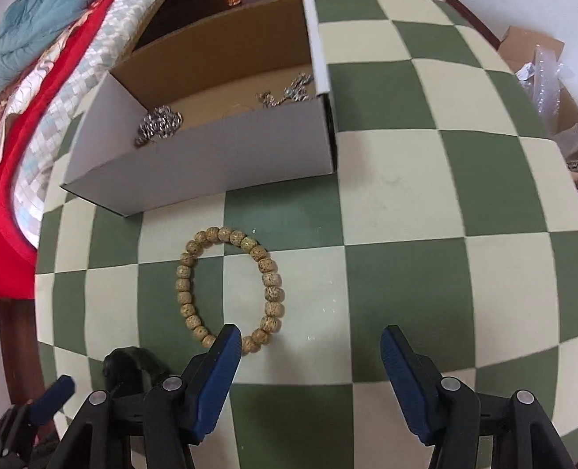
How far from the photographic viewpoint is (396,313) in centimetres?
13.4

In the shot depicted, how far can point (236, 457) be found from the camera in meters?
0.128

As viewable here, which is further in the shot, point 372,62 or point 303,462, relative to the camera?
point 372,62

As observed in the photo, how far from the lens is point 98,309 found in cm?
18.0

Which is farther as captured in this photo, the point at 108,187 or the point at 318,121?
the point at 108,187

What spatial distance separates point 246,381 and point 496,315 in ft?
0.502

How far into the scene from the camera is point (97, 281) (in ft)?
0.613

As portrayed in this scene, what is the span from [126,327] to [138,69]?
20.8 cm

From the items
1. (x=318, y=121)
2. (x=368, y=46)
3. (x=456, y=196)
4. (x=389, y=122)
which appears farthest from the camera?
(x=368, y=46)

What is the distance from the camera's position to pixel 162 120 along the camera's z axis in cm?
20.9

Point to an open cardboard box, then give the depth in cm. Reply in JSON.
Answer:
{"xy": [206, 154], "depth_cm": 13.4}

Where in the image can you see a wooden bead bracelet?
(229, 286)

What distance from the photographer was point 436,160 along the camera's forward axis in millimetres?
152

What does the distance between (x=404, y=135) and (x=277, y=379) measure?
171 millimetres

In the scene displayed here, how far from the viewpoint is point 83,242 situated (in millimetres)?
204

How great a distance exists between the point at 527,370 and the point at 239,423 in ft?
0.606

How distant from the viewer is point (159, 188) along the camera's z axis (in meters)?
0.162

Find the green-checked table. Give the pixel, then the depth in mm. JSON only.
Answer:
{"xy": [400, 234], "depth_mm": 145}

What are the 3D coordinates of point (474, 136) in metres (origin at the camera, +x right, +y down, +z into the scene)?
(0.128, -0.073, 0.150)

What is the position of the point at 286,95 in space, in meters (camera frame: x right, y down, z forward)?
(-0.003, -0.105, 0.187)
